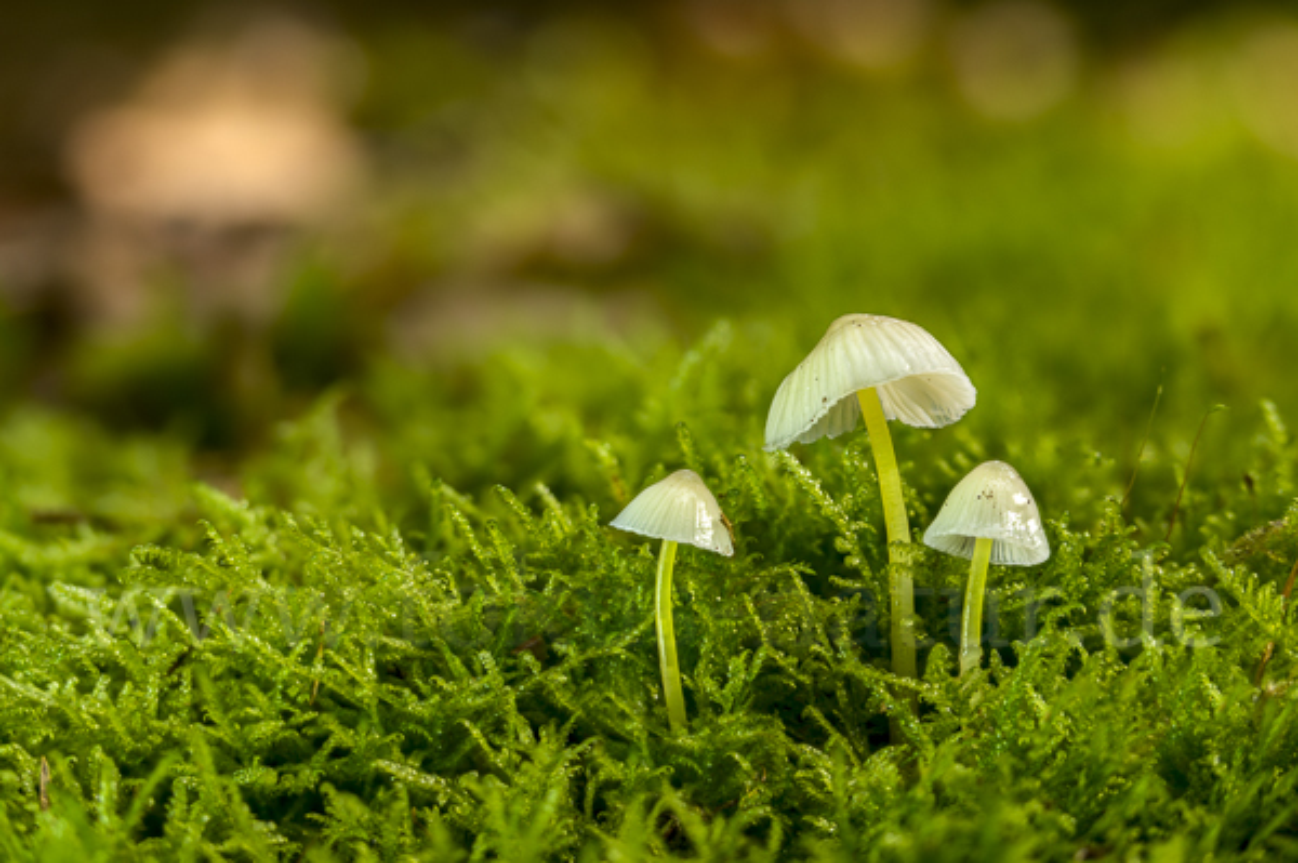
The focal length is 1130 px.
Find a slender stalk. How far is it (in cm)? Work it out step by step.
Position in the image: (892, 533)
Endpoints: (872, 388), (911, 675)
Size in pixels = √((911 − 872)² + (675 − 388)²) = 290 px
Real size ≈ 2.2 cm
Depth = focal length × real size ÷ size in pixels = 1130 × 2.2 ÷ 290 = 8.6 cm
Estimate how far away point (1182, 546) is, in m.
0.099
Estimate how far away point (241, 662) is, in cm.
8.9
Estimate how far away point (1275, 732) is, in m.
0.076
